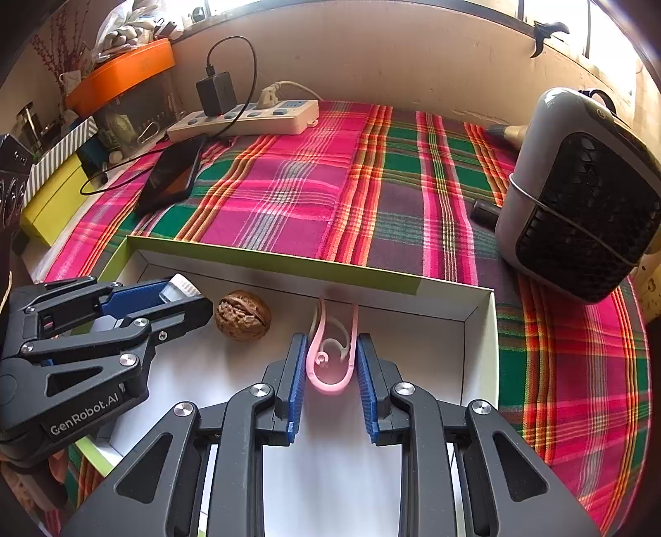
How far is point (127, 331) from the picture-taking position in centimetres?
8.2

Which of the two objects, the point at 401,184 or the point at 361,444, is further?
the point at 401,184

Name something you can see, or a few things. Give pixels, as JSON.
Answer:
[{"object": "grey heater", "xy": [587, 198]}, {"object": "orange box", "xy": [124, 74]}]

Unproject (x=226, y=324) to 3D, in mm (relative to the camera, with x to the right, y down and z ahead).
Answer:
(-51, 23, 118)

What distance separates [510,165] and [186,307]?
35.4cm

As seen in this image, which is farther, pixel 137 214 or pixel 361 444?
pixel 137 214

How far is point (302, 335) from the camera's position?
0.116 meters

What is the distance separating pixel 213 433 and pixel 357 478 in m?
0.074

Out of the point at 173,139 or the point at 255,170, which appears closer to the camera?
the point at 255,170

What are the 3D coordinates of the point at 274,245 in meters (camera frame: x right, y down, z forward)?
(-0.038, -0.022, 0.174)

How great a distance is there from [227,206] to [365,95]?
12.68 inches

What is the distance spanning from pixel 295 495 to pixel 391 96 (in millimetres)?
490

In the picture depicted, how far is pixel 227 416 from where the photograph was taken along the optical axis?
0.210 feet

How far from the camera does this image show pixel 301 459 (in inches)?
3.89

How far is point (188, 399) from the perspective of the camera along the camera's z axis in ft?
0.381

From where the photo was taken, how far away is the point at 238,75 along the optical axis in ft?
1.145

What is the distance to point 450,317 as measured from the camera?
0.129 m

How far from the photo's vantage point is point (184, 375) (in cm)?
12.4
